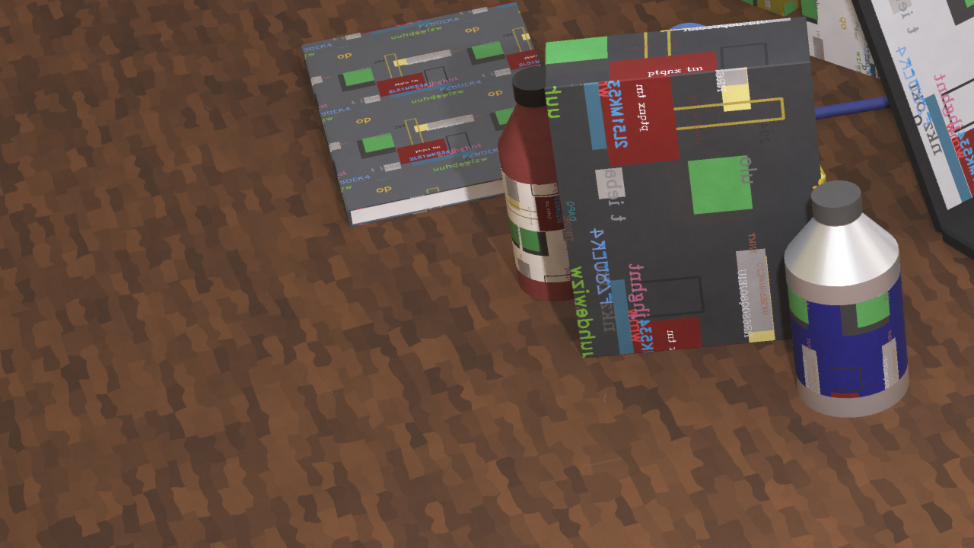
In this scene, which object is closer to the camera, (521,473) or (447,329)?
(521,473)

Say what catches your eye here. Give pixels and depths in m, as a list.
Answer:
- box (682, 180): 2.178 m
- book (419, 109): 2.512 m

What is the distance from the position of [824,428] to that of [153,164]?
60.3 cm

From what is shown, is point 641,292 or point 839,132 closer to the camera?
point 641,292

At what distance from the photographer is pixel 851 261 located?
2112 mm

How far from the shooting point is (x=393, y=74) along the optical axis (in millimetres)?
2559

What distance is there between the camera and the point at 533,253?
2.30 meters

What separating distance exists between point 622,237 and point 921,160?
226 millimetres

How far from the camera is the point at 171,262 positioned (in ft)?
7.92

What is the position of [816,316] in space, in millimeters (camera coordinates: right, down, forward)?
(200, 26, 2131)

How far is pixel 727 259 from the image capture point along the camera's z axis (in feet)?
7.25

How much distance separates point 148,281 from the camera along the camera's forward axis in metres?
2.40

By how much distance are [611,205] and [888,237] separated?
6.96 inches

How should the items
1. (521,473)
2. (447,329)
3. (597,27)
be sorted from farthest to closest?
1. (597,27)
2. (447,329)
3. (521,473)

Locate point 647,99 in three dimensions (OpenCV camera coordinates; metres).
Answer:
(0.098, -0.107, 2.145)

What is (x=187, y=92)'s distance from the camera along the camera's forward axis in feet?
8.54

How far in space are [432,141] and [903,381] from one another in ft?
1.48

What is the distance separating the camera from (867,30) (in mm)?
2280
